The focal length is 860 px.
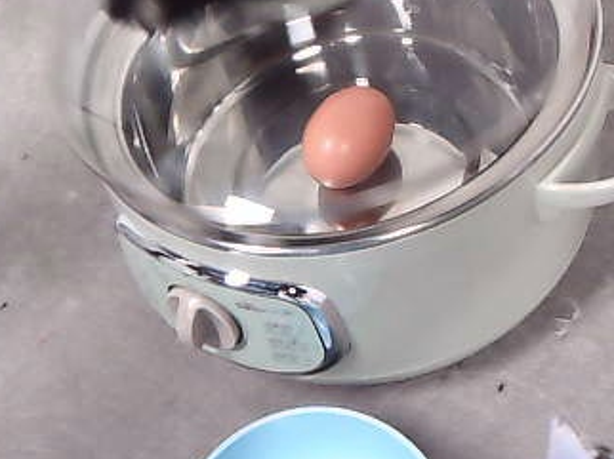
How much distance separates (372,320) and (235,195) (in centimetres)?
15.0

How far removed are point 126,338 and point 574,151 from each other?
0.268 m

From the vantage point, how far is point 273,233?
0.341m

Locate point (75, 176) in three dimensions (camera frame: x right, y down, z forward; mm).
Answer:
(-156, -36, 576)

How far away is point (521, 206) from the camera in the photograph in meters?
0.352

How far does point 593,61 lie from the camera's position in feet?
1.176

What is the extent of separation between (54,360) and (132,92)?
0.545 ft

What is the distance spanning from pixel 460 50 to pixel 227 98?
0.131 meters

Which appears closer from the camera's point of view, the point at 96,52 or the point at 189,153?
the point at 96,52

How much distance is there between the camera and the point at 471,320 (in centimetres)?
38.9

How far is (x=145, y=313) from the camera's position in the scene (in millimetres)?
499

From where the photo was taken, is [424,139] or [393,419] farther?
[424,139]

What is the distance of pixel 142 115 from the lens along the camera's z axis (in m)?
0.437

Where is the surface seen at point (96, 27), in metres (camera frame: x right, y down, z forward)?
(-0.109, -0.104, 0.448)

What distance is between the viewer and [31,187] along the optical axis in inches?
22.74

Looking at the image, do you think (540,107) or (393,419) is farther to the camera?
(393,419)

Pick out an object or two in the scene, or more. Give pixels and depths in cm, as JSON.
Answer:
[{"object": "steamer", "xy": [462, 271], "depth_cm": 35.9}, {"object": "lid", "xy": [140, 71], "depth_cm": 44.6}, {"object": "brown egg", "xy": [347, 136], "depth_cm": 43.4}]

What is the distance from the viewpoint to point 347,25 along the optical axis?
49.0cm
